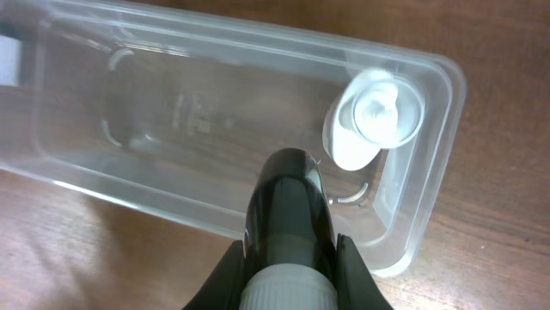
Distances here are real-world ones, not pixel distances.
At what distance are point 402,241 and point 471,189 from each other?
3.01 inches

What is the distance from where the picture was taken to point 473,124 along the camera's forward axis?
241 millimetres

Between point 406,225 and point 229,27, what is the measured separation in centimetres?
25.2

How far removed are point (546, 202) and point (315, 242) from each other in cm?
27.2

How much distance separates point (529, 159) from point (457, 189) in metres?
0.06

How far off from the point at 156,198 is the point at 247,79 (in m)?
0.16

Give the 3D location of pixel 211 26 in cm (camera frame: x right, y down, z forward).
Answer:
(-5.9, -12.4, 27.1)

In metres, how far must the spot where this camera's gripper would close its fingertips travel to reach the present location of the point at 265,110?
0.19

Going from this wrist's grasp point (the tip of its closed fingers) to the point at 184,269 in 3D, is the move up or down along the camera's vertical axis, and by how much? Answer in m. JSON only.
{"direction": "down", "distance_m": 0.091}

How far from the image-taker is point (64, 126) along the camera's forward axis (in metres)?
0.31

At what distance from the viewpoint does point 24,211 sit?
1.088 ft

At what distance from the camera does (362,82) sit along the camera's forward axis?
16.3cm

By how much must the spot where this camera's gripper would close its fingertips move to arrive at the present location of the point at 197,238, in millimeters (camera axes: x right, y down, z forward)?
(-80, 55, 203)

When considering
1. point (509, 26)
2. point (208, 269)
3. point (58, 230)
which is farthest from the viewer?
point (58, 230)

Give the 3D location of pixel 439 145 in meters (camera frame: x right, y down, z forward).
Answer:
(0.149, -0.007, 0.248)

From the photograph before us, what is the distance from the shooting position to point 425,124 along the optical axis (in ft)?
0.81

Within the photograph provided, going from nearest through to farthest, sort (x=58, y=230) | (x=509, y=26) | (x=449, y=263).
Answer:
1. (x=509, y=26)
2. (x=449, y=263)
3. (x=58, y=230)

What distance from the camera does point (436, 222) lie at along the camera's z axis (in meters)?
0.26

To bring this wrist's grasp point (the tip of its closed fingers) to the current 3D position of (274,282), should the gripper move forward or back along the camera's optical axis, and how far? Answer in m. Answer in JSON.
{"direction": "back", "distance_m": 0.027}

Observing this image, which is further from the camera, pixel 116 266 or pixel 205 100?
pixel 116 266

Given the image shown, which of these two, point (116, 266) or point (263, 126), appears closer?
point (263, 126)

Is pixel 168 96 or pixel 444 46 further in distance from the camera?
pixel 168 96

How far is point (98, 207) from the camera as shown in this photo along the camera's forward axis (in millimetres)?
314

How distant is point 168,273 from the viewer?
12.12 inches

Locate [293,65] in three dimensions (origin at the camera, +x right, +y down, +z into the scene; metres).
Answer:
(0.020, -0.083, 0.262)

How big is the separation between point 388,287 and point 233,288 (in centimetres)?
25.8

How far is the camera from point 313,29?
25.6 centimetres
